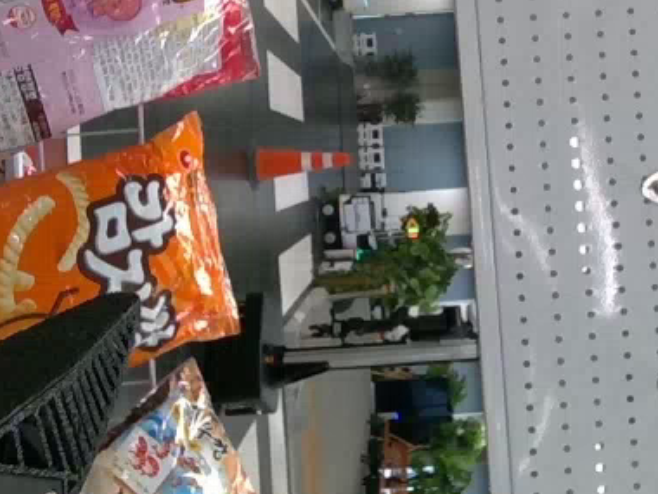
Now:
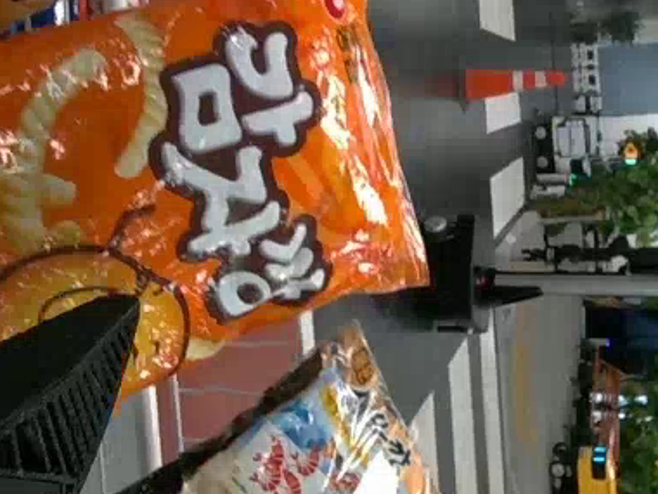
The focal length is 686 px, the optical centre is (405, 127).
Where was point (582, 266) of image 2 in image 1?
[367, 338]
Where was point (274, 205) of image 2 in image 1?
[148, 284]
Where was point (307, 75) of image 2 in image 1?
[170, 204]
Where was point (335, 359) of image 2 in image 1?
[179, 384]
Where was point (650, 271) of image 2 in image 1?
[427, 337]
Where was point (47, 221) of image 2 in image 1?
[17, 299]
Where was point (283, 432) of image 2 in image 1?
[146, 432]
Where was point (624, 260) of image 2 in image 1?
[405, 329]
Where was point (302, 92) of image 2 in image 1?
[166, 215]
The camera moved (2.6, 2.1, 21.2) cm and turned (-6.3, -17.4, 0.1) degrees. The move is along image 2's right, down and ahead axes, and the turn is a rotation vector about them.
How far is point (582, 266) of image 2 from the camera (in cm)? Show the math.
In image 1: (367, 338)
Lens distortion: small
Corrected for the turn = (367, 338) rotated by (6.3, 17.4, -0.1) degrees = (578, 262)
Shift in x = 578 - 582 = -4 px, too small to triangulate
Estimated depth ~ 370.5 cm
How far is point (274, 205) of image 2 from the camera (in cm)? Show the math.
In image 1: (148, 284)
Lens distortion: small
Corrected for the turn = (148, 284) rotated by (6.3, 17.4, -0.1) degrees = (370, 199)
Shift in x = 370 - 274 = 96 px
Pixels from centre = 370 - 405 = -35 px
Depth = (focal length * move right - pixels from centre * move ahead) / shift = (686 * 2.6 - (-35) * 21.2) / 96 = (1783.6 - (-742)) / 96 = 2525.6 / 96 = 26.3 cm
